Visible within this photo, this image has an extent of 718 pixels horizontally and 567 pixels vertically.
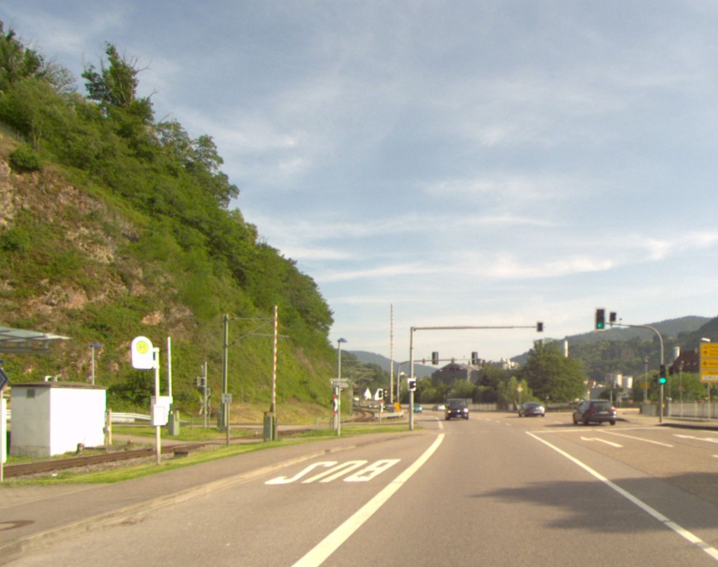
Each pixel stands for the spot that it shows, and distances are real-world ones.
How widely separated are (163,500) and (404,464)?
632 centimetres

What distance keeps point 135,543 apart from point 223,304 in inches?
2584

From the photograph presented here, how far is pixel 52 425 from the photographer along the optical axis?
2435 centimetres

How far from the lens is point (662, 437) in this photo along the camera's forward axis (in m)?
17.6

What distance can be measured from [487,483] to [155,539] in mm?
5839

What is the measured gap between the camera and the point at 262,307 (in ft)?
275

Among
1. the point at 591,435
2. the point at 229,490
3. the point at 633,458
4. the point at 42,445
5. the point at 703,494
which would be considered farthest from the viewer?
the point at 42,445

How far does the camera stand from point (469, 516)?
7.43 metres

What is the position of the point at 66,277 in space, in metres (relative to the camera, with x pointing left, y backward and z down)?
(23.84, -55.65, 0.32)

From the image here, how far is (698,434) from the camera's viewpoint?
18252mm

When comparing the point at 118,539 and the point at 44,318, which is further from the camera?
the point at 44,318

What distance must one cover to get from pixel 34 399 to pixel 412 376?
16789 mm

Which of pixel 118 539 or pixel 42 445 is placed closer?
pixel 118 539

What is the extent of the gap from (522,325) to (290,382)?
140 feet

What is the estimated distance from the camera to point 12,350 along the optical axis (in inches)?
482

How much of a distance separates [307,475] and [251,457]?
420cm

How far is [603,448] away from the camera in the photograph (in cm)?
1498

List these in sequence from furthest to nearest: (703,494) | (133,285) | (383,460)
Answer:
1. (133,285)
2. (383,460)
3. (703,494)

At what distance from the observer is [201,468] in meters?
14.8

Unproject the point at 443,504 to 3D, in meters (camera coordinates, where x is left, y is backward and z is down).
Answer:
(-1.36, -8.49, 3.58)

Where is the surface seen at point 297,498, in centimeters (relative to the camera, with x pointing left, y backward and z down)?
(111, -1015, 395)

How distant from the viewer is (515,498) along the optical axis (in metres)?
8.32

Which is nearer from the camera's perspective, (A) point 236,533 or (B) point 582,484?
(A) point 236,533
